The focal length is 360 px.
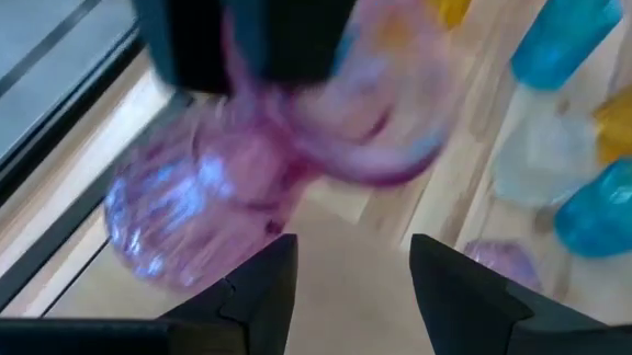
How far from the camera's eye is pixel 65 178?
36.7 centimetres

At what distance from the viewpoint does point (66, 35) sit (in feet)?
5.455

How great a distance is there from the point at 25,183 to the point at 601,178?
0.522 meters

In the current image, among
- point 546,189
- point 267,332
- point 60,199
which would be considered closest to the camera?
point 267,332

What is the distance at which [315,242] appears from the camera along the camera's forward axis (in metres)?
0.177

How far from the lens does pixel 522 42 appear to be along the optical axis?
1.223ft

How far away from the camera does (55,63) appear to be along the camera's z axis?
1.594m

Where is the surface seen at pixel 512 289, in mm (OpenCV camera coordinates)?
(39, 22, 68)

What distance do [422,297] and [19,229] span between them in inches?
15.91

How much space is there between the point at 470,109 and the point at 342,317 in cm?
29.7

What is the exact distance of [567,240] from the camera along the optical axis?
304 mm

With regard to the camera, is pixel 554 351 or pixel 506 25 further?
pixel 506 25

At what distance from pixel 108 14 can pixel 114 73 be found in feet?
5.329

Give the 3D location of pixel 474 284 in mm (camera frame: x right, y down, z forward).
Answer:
(33, 22, 71)

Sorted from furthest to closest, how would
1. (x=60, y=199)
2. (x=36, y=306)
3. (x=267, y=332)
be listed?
(x=60, y=199) > (x=36, y=306) > (x=267, y=332)

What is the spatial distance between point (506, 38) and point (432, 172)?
0.204 metres

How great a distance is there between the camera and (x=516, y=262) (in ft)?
0.851

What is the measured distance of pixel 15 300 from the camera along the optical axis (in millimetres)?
319

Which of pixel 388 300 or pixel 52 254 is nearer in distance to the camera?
pixel 388 300

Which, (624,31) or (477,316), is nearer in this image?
(477,316)

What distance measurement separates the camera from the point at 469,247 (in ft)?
0.937

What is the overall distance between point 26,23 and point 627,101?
2.239 metres

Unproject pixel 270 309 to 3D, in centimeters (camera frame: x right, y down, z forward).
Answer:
(-0.9, 2.7, 7.1)
